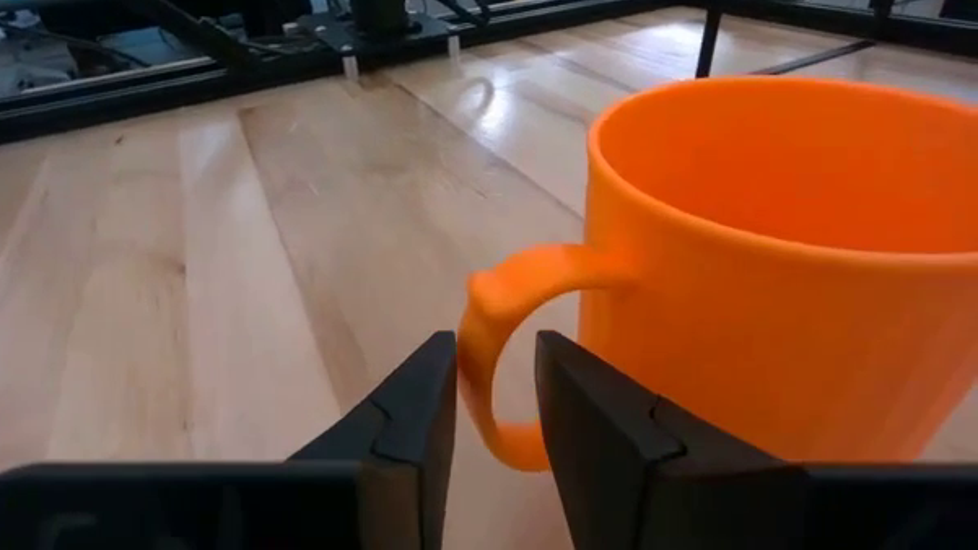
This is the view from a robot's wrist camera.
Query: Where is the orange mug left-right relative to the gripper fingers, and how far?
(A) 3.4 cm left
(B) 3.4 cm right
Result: (B) 3.4 cm right
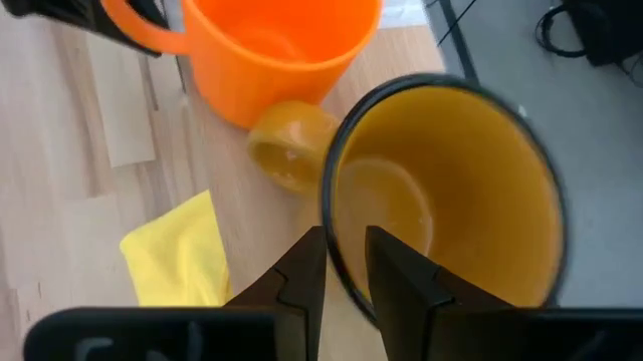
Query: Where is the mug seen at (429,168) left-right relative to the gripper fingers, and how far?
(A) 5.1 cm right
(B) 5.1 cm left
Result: (A) 5.1 cm right
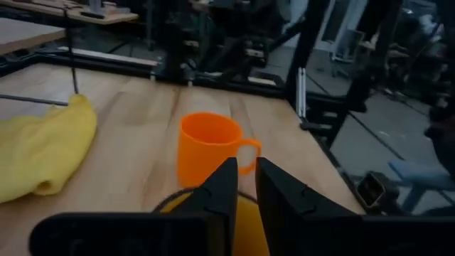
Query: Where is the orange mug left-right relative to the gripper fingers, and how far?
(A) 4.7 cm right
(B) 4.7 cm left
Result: (B) 4.7 cm left
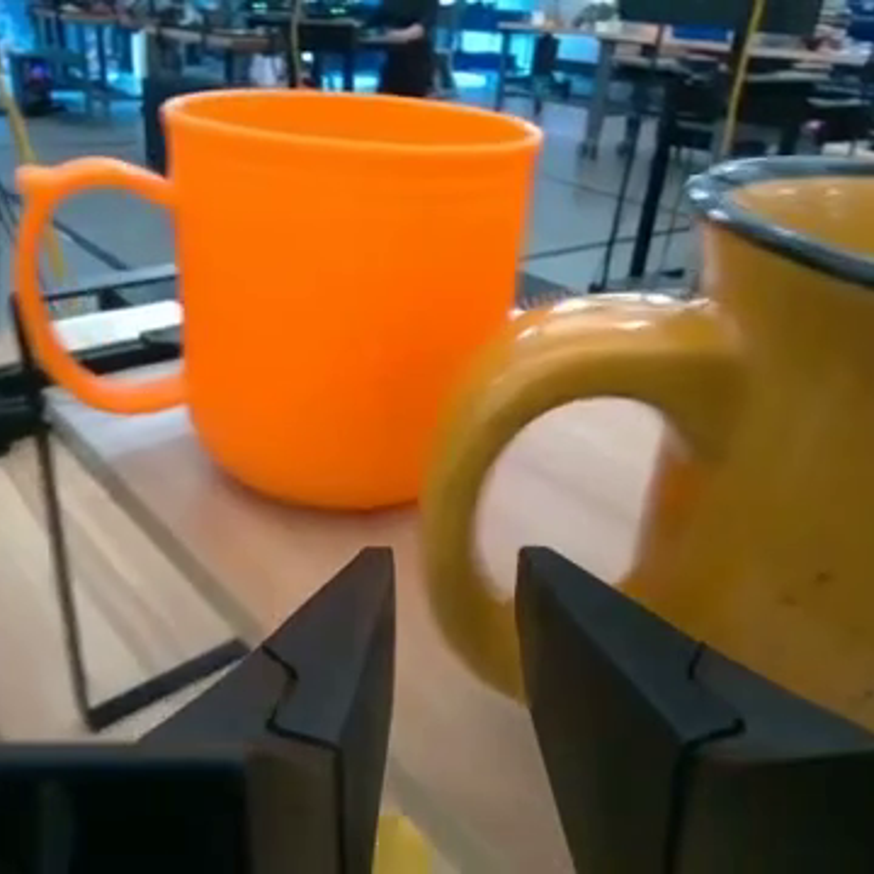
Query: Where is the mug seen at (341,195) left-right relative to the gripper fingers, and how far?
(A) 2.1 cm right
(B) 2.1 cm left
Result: (B) 2.1 cm left
